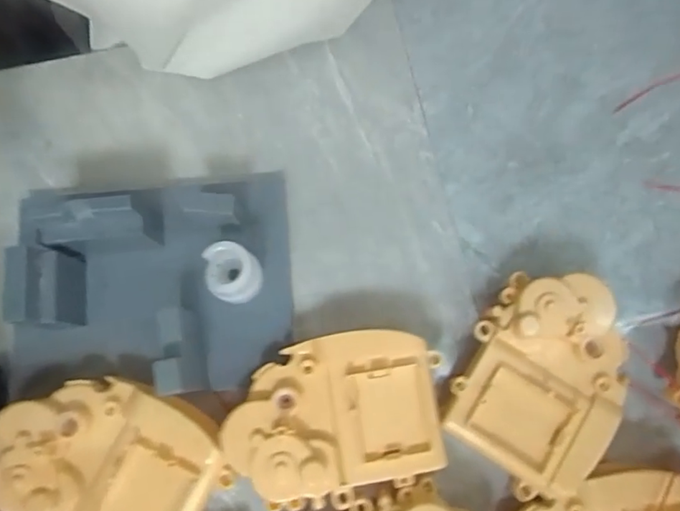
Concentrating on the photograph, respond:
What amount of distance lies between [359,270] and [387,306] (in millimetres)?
25

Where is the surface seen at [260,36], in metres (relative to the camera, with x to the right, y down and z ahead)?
(-0.042, -0.118, 0.285)

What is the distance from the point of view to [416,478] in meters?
0.24

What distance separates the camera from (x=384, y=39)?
30.9 cm

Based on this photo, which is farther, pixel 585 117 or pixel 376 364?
pixel 585 117

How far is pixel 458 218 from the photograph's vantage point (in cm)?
28.7

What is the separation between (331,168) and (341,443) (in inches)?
5.78

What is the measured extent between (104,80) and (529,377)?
281mm

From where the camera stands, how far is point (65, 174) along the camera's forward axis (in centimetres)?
29.7

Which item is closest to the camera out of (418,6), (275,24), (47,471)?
(47,471)

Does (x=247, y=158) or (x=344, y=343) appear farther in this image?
(x=247, y=158)

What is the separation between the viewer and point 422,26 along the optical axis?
1.021 ft

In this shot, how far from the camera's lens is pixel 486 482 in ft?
0.85

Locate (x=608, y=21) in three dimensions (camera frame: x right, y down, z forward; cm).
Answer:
(16.4, -14.2, 31.0)

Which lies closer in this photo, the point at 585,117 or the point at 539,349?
the point at 539,349

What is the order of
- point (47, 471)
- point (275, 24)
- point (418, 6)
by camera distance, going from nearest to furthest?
point (47, 471) → point (275, 24) → point (418, 6)

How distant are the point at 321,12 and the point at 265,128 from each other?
6.8 centimetres

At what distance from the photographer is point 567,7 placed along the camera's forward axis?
310 mm

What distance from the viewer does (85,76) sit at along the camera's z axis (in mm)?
310

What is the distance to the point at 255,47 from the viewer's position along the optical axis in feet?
0.96

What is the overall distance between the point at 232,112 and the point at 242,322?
12.1 centimetres

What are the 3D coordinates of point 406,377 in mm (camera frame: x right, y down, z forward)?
(31, 56, 241)

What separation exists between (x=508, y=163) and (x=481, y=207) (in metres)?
0.03
